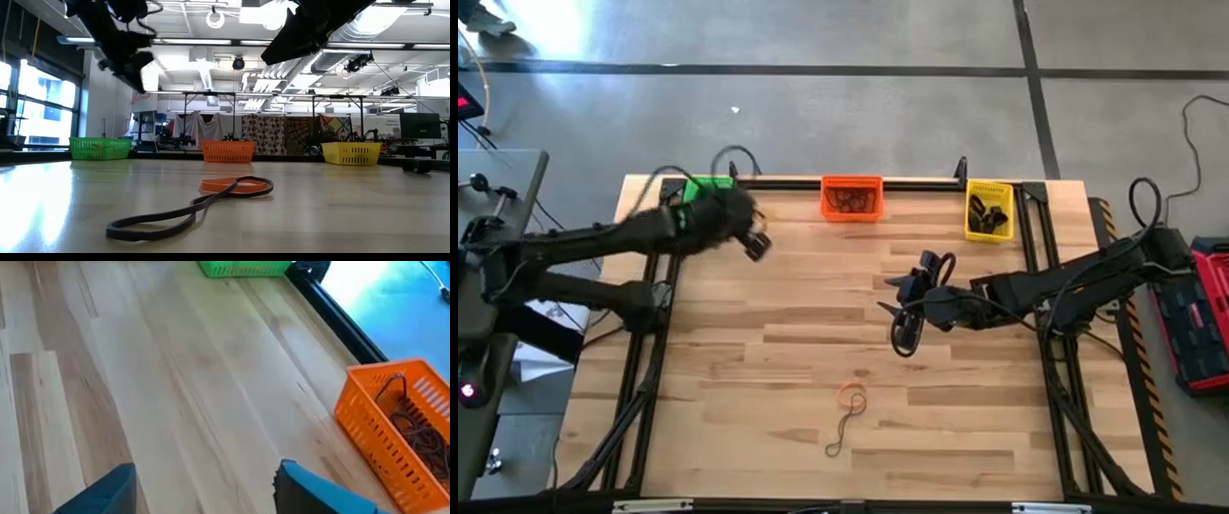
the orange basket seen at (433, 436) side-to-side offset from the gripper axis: Right: 259mm
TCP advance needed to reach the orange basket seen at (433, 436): 260mm
